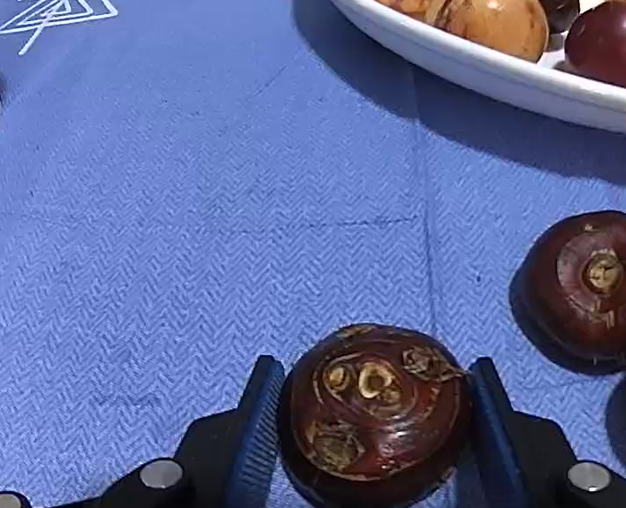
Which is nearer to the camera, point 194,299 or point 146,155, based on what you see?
point 194,299

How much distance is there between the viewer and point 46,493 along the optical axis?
111 mm

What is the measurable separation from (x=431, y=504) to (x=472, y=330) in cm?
4.7

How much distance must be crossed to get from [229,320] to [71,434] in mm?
51

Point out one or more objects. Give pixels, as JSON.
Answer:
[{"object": "dark brown water chestnut", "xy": [377, 419]}]

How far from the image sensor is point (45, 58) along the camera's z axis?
0.23m

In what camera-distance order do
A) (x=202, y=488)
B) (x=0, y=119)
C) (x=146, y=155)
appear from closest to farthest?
(x=202, y=488) → (x=146, y=155) → (x=0, y=119)

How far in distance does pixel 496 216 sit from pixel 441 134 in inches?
1.52

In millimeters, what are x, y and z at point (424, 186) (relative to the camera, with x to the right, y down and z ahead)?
(34, -21, 165)

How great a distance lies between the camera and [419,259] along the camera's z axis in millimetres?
149

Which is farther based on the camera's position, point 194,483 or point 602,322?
point 602,322

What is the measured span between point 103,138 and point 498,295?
148 millimetres

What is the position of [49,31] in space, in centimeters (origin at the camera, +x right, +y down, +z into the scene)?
(-14.6, -11.8, 25.2)

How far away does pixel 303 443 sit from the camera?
105 millimetres

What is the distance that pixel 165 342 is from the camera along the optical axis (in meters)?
0.14

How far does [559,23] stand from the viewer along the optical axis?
7.25 inches

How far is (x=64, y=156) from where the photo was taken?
0.18 metres

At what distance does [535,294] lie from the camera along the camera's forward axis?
0.12 m
